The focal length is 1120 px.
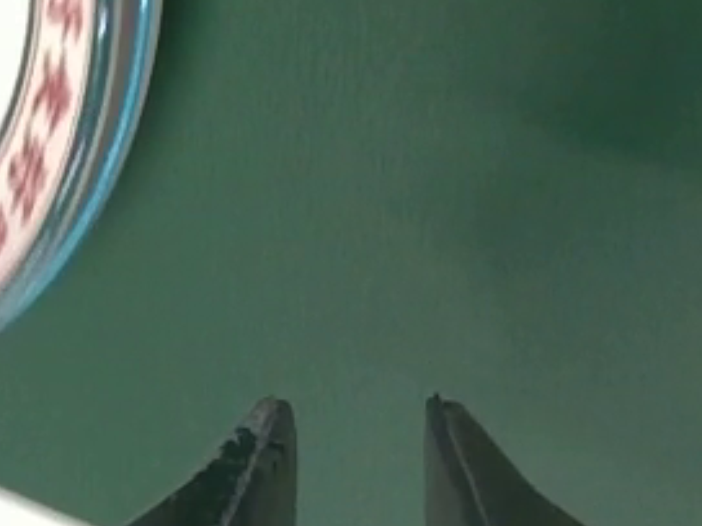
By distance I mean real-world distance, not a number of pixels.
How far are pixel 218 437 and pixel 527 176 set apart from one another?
0.092m

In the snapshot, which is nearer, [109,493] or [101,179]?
[101,179]

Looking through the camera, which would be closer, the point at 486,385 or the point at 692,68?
the point at 692,68

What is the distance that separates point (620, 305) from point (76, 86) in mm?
107

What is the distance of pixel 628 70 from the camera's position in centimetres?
19.4

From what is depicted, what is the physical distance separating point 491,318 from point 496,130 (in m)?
0.037

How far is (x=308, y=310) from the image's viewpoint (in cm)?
22.9

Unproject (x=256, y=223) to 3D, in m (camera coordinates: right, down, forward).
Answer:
(-0.019, -0.008, 0.227)

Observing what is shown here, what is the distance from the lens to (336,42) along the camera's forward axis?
0.687 ft

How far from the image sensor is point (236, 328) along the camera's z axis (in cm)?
23.6

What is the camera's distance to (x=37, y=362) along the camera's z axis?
0.256m

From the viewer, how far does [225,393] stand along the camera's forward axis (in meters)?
0.242

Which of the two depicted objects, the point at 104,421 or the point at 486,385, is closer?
the point at 486,385

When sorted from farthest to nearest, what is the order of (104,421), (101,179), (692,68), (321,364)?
1. (104,421)
2. (321,364)
3. (101,179)
4. (692,68)

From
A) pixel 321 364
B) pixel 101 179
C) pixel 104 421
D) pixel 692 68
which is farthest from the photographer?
pixel 104 421

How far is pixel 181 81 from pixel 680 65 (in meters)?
0.095

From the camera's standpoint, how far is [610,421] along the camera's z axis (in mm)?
214

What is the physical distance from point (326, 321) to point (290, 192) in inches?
1.08

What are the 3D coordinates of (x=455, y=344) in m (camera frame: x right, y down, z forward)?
(0.021, 0.016, 0.220)

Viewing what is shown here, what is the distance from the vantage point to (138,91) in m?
0.205

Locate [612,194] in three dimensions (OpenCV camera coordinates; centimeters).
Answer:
(4.7, -1.2, 20.1)

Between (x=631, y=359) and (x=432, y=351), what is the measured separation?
0.039 metres

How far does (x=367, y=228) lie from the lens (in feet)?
0.719
